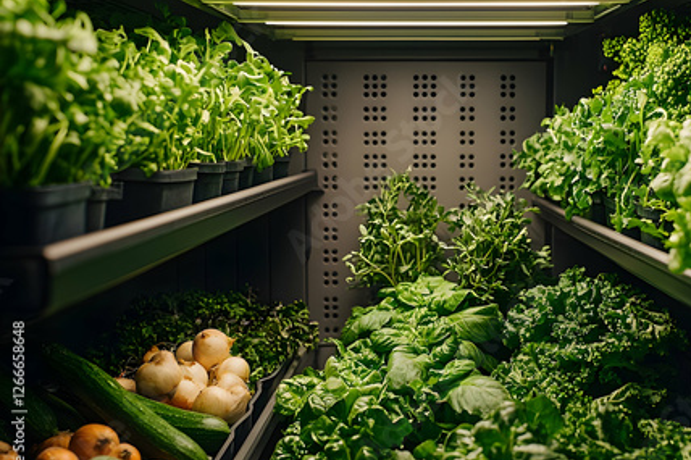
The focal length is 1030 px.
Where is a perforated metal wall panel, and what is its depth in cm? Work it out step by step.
Position in the image: (401, 139)
Endpoints: (310, 230), (536, 62)
Span in pixels = √((536 - 310)² + (230 - 62)²) = 282 px
Real span ≈ 54.6 cm
Distance from the camera = focal length × real span / span in pixels = 1030 × 54.6 / 282 = 199.4 cm
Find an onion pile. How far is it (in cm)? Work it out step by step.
Position in the image: (196, 376)
Endpoints: (118, 378), (246, 381)
Span in pixels = √((246 - 118)² + (381 - 378)²) = 128 px
Real span ≈ 18.4 cm
Distance from the camera = focal length × real span / span in pixels = 1030 × 18.4 / 128 = 148.1 cm
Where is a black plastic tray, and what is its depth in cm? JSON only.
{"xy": [241, 430], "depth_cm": 145.4}
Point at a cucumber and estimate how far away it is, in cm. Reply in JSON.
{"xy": [126, 412], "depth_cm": 134.3}
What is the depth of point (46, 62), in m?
0.95
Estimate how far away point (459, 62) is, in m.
1.98
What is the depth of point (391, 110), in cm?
199.3
